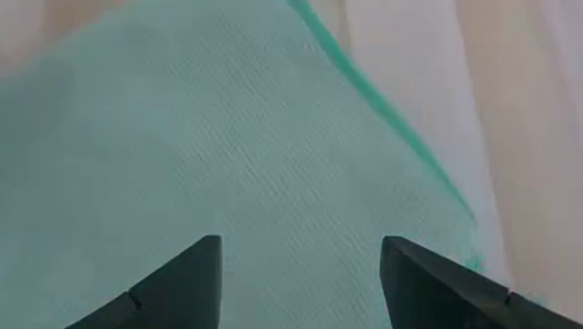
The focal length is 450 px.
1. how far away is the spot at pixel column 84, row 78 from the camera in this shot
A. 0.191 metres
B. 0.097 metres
A.
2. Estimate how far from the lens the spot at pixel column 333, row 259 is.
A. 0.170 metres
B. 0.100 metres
A.
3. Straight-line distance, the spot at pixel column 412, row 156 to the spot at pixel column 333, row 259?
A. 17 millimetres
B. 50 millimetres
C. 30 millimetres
B.
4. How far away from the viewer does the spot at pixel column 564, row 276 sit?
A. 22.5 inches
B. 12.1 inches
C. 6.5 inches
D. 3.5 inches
C.
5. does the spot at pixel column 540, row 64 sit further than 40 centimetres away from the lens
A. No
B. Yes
A.
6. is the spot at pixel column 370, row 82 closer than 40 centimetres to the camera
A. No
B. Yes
B.
